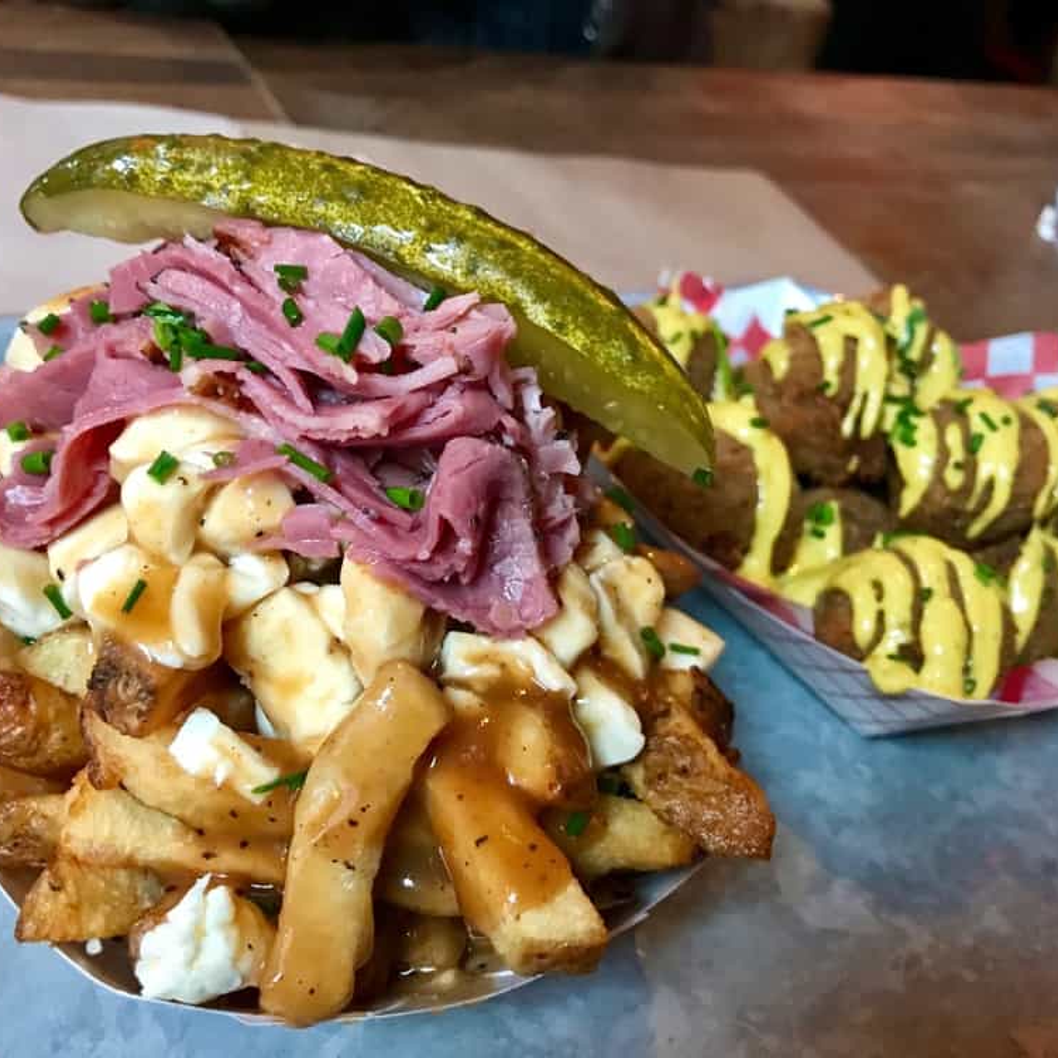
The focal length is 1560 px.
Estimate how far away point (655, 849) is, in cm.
26.4
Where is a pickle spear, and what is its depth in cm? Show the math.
Position in the image: (404, 243)
Edge pixels: (88, 147), (703, 406)
Size in pixels = √((703 − 88)² + (406 − 147)²) = 667 px
Real size ≈ 12.1 cm
Depth = focal length × real size ÷ size in pixels = 1560 × 12.1 ÷ 667 = 28.3 cm
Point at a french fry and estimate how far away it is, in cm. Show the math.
Position in the image: (347, 842)
Edge pixels: (288, 1020), (404, 662)
Size in pixels = √((404 − 288)² + (1020 − 662)²) = 376 px
Real size ≈ 5.6 cm
Depth = focal length × real size ÷ size in pixels = 1560 × 5.6 ÷ 376 = 23.2 cm
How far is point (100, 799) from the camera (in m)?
0.245
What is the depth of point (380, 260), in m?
0.280
